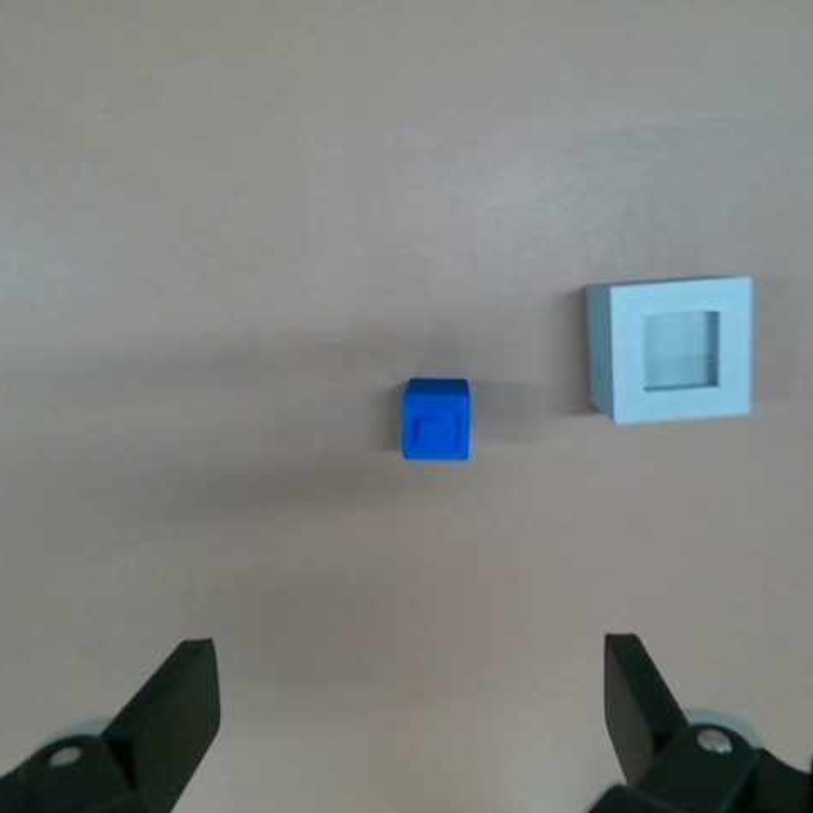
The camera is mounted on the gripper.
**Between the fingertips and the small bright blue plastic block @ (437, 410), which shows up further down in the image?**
the fingertips

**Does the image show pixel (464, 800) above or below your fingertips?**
below

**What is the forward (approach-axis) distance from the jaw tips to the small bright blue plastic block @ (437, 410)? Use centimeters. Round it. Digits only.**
29

